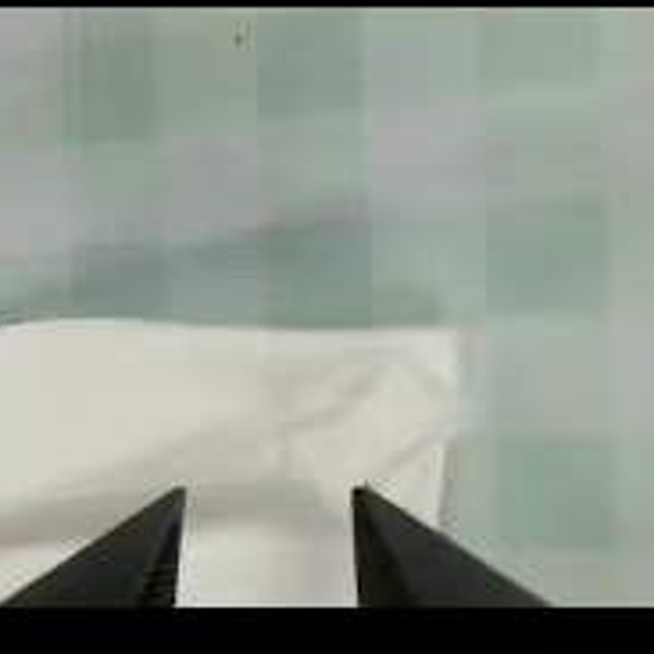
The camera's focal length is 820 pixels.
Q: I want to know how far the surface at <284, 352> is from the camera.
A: ~30.4 cm.
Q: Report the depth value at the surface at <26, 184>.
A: ~32.6 cm.
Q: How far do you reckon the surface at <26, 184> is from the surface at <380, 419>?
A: ~17.1 cm.
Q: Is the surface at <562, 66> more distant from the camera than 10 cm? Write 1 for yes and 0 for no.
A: 1
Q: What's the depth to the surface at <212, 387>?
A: ~30.5 cm.
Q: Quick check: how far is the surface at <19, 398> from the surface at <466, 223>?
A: ~18.5 cm.
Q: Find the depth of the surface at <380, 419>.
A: ~29.5 cm.
